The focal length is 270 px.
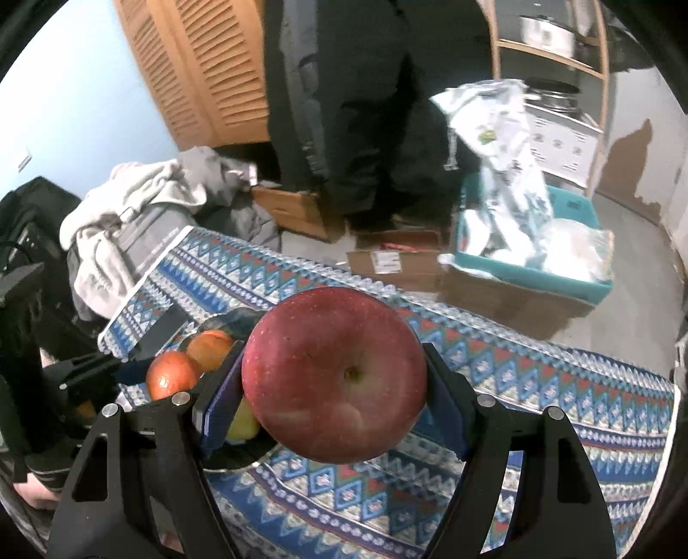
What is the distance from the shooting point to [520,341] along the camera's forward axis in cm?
26.6

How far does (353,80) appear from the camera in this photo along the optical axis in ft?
1.201

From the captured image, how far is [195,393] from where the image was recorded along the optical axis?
7.8cm

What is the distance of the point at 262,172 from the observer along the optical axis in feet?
3.289

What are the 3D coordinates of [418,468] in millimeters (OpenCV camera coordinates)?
(96, 215, 232)

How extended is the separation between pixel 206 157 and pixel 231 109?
0.197 m

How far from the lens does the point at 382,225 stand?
33.53 inches

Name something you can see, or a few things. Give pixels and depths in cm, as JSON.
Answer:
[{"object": "bowl", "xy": [231, 320], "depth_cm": 40.3}, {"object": "big red apple", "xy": [333, 379], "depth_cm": 8.3}]

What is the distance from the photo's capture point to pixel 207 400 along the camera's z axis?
0.073 metres

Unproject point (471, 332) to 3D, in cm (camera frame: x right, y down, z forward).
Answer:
(17.5, 6.8, 29.9)

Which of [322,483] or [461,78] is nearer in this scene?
[322,483]

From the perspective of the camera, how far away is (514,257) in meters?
0.411

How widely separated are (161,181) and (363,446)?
729mm

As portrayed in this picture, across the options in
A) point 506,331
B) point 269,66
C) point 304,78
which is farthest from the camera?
point 269,66

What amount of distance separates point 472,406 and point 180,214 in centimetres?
73.5

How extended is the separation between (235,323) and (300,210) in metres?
0.593

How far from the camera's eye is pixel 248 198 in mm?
988

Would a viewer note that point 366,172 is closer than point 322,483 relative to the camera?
No
